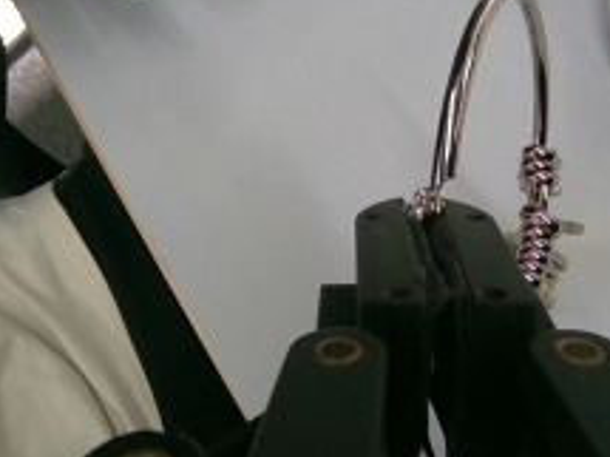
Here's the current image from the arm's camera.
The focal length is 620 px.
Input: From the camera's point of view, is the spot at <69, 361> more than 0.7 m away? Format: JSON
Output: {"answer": false}
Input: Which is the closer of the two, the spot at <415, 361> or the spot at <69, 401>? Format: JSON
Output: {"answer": "spot at <415, 361>"}
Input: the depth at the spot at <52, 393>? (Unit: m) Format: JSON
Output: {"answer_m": 0.381}
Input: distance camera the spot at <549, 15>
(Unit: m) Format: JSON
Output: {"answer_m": 0.267}
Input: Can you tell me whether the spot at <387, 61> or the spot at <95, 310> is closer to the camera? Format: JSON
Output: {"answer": "spot at <387, 61>"}
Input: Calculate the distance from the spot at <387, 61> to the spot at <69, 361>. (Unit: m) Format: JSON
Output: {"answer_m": 0.263}
